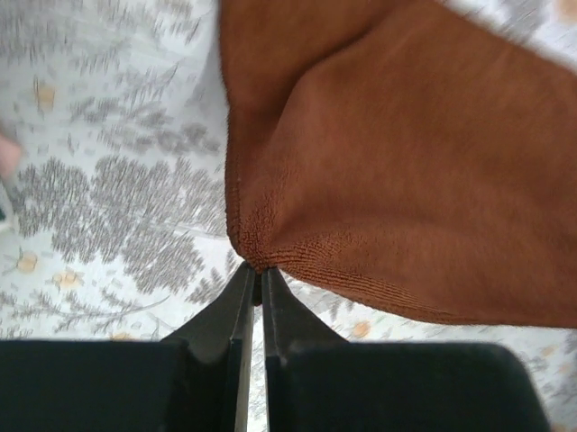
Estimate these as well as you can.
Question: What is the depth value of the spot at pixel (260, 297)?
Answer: 11.7 centimetres

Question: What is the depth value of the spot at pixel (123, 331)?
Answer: 29.6 centimetres

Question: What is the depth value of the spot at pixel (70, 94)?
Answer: 25.1 centimetres

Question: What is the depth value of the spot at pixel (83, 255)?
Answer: 27.4 centimetres

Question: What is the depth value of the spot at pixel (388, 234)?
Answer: 26.2 centimetres

